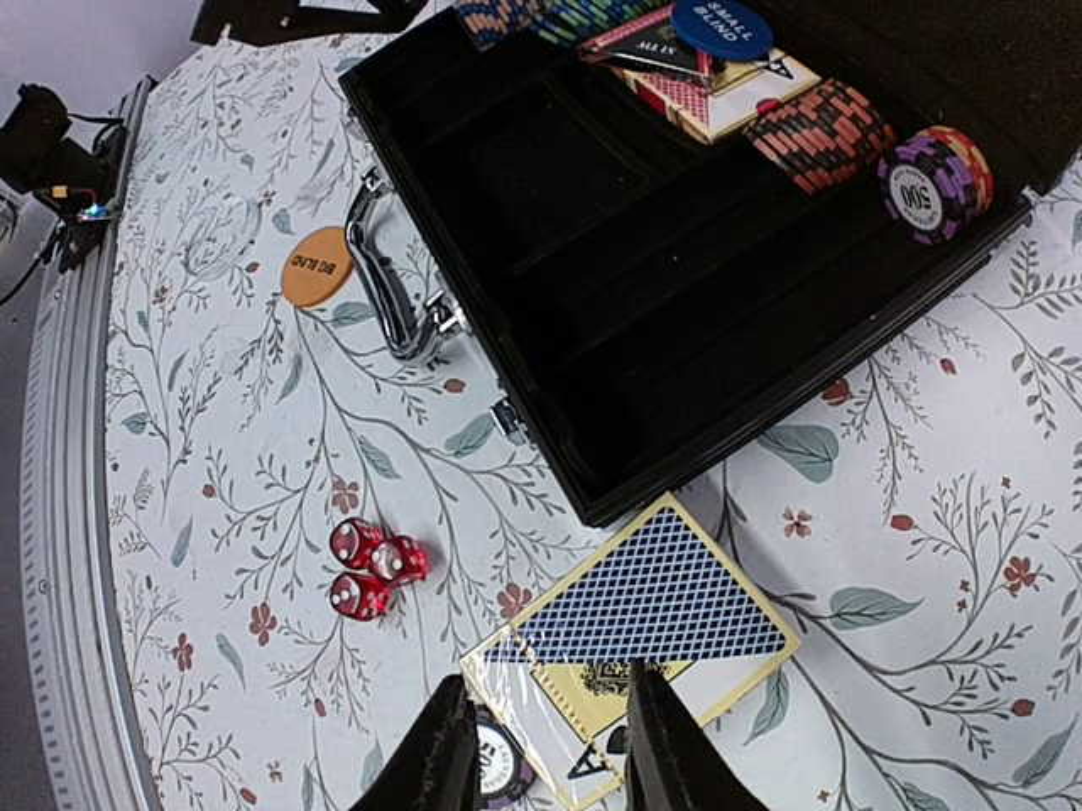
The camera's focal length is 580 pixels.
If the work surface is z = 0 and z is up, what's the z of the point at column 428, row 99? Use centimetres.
It's 2.0 centimeters up.
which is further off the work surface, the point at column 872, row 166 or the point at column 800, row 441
It's the point at column 872, row 166.
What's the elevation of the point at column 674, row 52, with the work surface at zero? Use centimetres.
It's 3.2 centimeters up.
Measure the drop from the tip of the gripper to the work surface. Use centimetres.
I'd estimate 9.7 centimeters.
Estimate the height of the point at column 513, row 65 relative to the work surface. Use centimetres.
Its height is 1.6 centimeters.
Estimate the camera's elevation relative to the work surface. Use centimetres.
The camera is at 19.8 centimeters.
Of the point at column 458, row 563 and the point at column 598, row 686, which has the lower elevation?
The point at column 458, row 563 is lower.
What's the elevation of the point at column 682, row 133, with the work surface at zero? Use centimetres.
Its height is 1.8 centimeters.
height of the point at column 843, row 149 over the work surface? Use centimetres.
Its height is 3.6 centimeters.
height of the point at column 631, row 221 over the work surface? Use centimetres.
It's 1.9 centimeters up.
